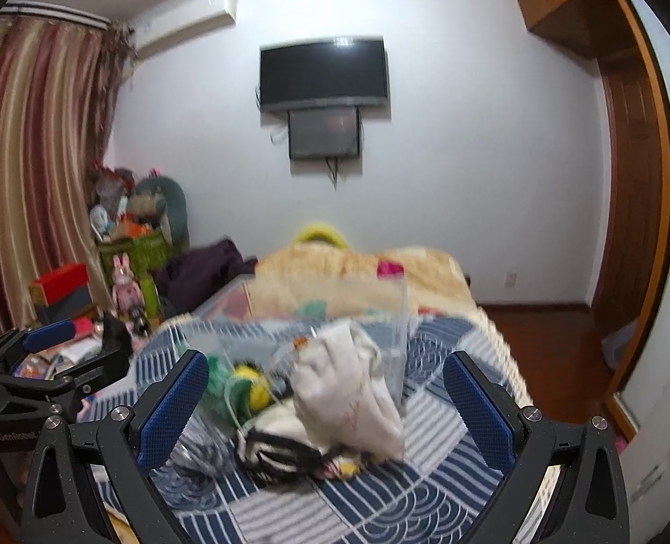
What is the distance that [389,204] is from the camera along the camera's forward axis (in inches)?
61.22

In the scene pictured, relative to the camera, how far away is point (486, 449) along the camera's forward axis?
7.0cm

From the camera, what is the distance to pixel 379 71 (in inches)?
49.06

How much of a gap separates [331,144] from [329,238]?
1.779ft

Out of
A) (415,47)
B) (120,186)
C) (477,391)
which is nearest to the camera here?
(477,391)

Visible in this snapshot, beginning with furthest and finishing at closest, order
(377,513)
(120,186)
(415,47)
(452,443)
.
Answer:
1. (120,186)
2. (415,47)
3. (452,443)
4. (377,513)

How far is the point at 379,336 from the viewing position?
1.218 feet

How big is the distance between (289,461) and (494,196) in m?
1.73

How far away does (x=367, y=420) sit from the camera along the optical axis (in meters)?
0.17

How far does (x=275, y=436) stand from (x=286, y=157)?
1570 millimetres

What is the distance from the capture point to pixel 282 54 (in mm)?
1246

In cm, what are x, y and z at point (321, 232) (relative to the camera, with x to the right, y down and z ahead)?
(-7.9, -22.9, 162.9)

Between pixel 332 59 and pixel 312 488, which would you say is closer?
pixel 312 488

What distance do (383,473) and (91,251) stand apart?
193.5 cm

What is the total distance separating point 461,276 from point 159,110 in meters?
2.10

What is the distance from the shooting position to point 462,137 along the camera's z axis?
136.6cm

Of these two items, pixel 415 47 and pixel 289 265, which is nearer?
pixel 289 265

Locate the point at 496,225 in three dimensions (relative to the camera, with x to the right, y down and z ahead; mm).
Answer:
(1001, -292, 1511)

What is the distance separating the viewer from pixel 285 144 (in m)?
1.50

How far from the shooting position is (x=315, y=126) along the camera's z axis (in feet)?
4.53

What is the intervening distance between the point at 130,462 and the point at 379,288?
1.170 ft

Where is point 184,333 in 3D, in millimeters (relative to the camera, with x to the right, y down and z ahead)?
(-173, 71, 286)

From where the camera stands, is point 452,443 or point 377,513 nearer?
point 377,513
